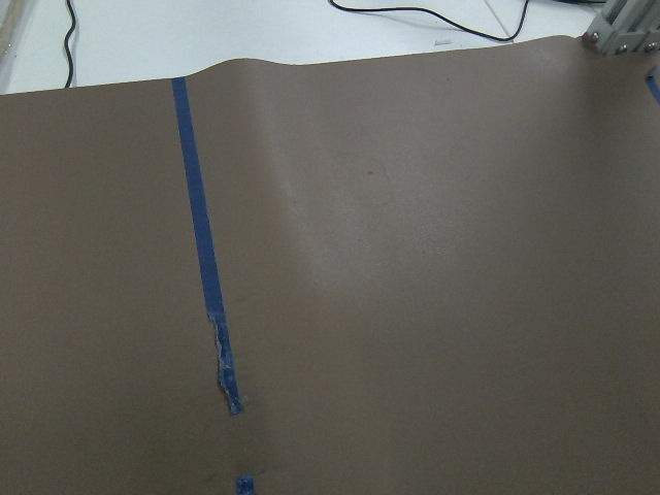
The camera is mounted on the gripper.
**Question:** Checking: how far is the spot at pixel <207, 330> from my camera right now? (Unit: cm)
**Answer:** 27.4 centimeters

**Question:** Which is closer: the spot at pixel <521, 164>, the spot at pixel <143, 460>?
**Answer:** the spot at pixel <143, 460>

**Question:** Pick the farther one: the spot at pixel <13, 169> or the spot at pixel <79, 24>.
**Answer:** the spot at pixel <79, 24>

